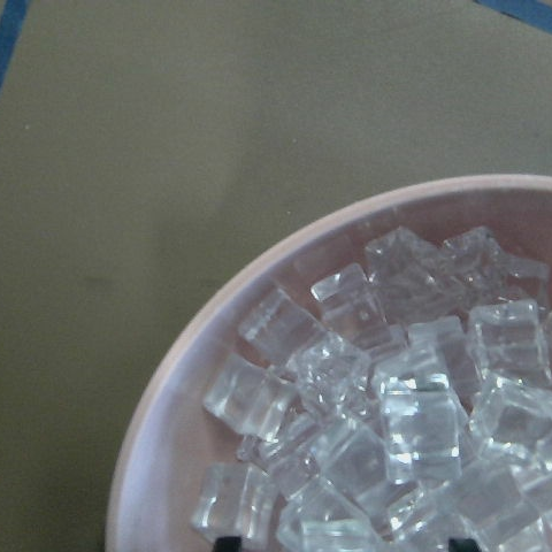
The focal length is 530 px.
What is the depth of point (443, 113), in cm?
22.5
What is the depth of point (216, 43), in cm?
22.1
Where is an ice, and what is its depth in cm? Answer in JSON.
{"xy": [237, 491], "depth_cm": 19.2}
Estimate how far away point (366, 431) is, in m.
0.172
